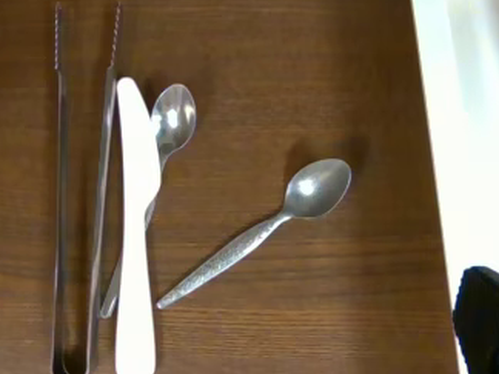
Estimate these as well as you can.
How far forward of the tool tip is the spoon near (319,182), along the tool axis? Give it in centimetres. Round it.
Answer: Approx. 16 cm.
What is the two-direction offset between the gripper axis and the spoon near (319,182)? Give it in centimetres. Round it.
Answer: 5 cm right and 8 cm down.
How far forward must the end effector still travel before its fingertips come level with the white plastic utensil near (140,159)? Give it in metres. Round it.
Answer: Approx. 0.19 m.
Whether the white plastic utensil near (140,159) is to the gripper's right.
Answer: Nope.
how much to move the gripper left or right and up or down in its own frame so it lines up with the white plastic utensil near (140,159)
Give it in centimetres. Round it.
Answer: 5 cm left and 8 cm down.
